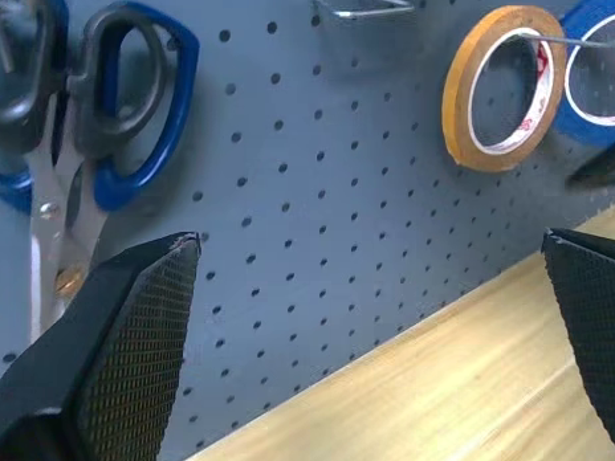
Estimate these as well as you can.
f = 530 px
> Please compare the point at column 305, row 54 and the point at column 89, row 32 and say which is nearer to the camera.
The point at column 89, row 32.
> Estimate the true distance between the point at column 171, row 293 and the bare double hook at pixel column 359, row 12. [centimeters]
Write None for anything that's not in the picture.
About 20.9 cm.
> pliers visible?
No.
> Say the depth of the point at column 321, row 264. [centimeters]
About 33.6 cm.
